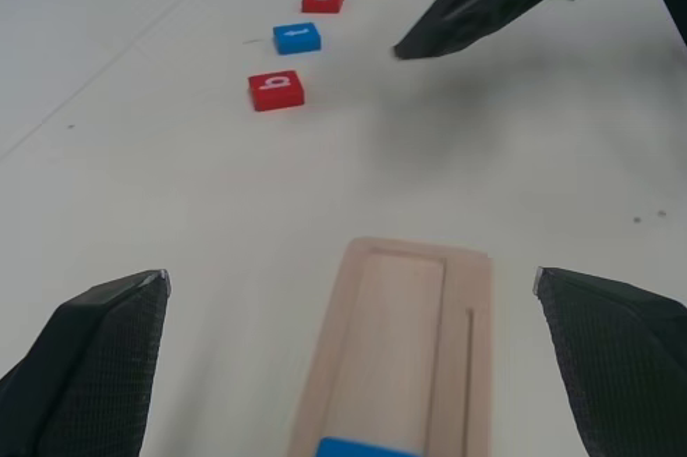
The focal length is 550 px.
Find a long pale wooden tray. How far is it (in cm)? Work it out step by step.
Location: (400, 375)
Edges: (300, 403), (489, 406)
Size in pixels = √((489 - 300)² + (406 - 403)²) = 189 px
Physical size ≈ 6.6 cm
Depth = focal length · physical size / size in pixels = 550 · 6.6 / 189 = 19.2 cm
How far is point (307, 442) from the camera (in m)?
0.184
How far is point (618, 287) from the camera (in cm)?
8.6
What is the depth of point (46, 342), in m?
0.070
